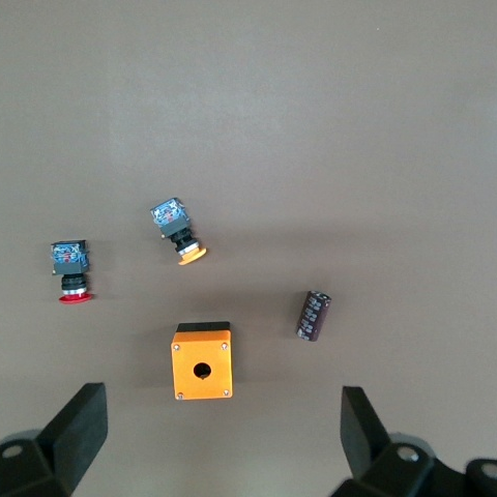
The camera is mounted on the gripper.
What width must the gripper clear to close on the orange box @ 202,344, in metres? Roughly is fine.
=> 0.07 meters.
